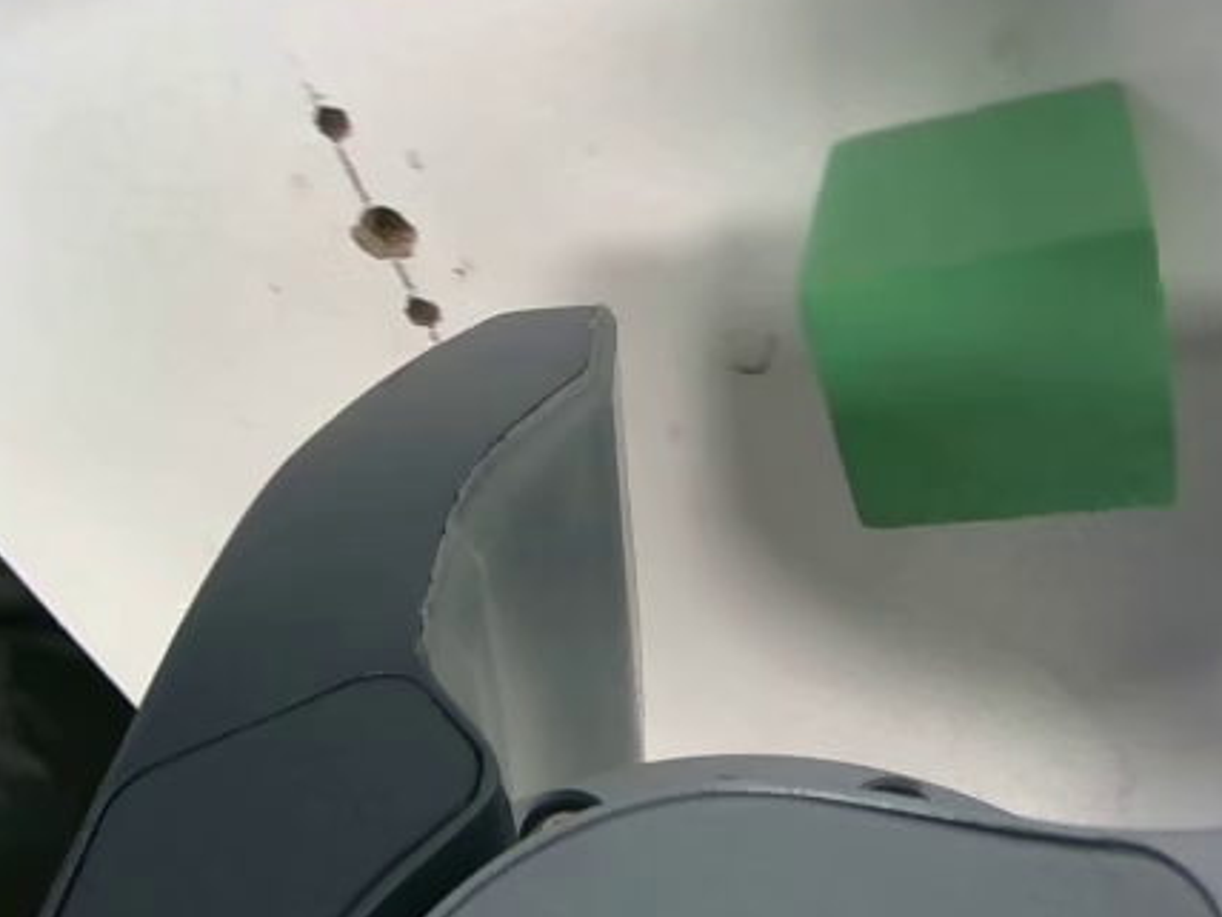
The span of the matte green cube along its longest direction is 0.054 metres.
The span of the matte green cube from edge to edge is 0.038 metres.
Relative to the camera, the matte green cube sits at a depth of 0.123 metres.
